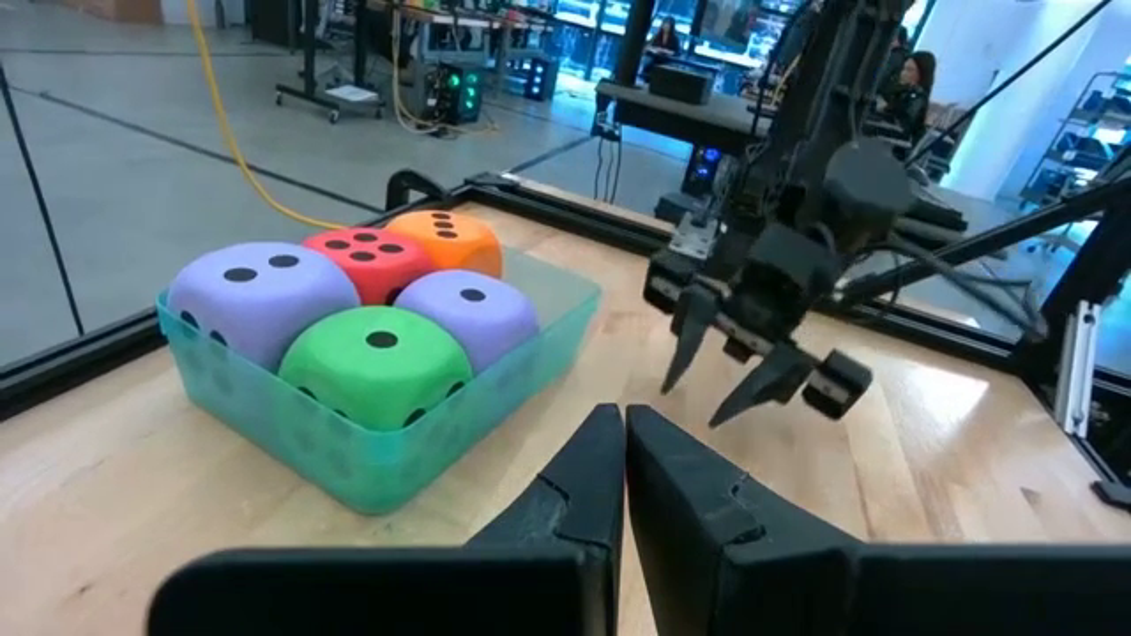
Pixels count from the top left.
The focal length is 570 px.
Can you estimate how wide the green die near <375, 361> actually is? No need to be exact. 0.08 metres
Of the red die near <379, 257> and the green die near <375, 361>, which one is farther from the camera? The red die
Work out how far the orange die near <456, 239> is from the camera's viewpoint. No need to be exact. 0.44 metres
The translucent green tray near <371, 467> is how far from the camera? No need to be exact. 0.29 metres
